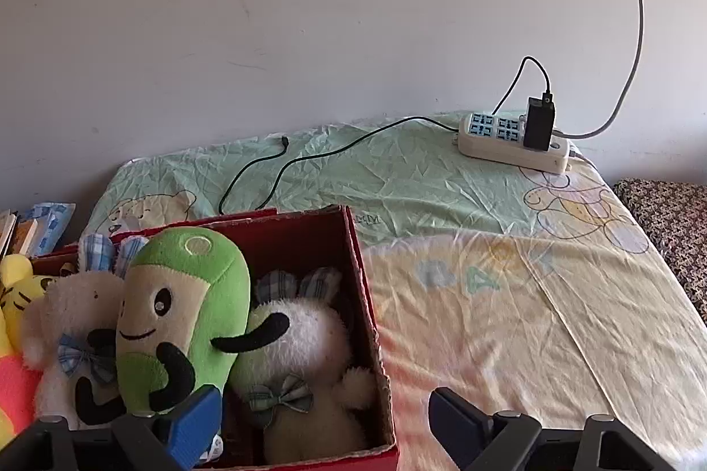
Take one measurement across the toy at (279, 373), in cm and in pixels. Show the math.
Physical span ≈ 7.4 cm
Opposite edges: (233, 389), (351, 349)
Span in the image = √((351 - 233)² + (389 - 349)²) = 125 px
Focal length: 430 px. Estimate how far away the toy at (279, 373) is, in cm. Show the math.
Distance from the camera = focal length × physical span / span in the image = 430 × 7.4 / 125 = 25.5 cm
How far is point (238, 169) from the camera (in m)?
0.602
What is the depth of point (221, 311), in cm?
21.2
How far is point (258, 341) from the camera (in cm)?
20.5
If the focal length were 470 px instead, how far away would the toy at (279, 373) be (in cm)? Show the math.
Distance from the camera = focal length × physical span / span in the image = 470 × 7.4 / 125 = 27.8 cm
